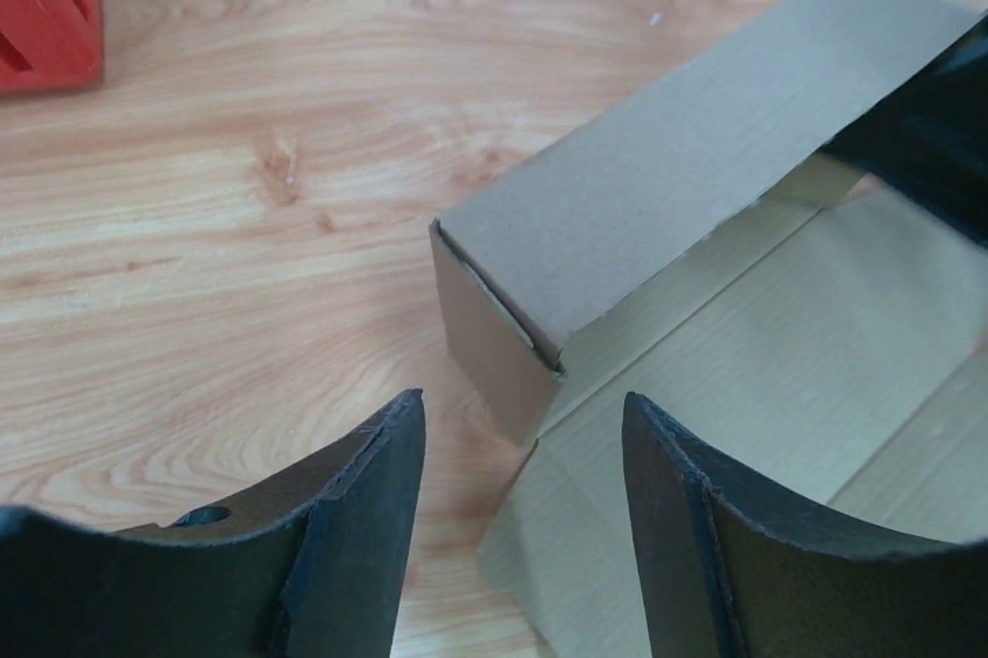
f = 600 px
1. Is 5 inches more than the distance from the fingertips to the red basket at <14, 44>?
No.
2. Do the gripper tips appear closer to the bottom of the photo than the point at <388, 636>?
No.
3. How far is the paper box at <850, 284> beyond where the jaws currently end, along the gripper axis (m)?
Roughly 0.103 meters ahead of the tips.
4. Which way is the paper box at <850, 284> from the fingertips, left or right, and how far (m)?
0.145 meters right, roughly.
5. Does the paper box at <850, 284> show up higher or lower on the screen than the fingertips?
The paper box at <850, 284> is higher in the image.
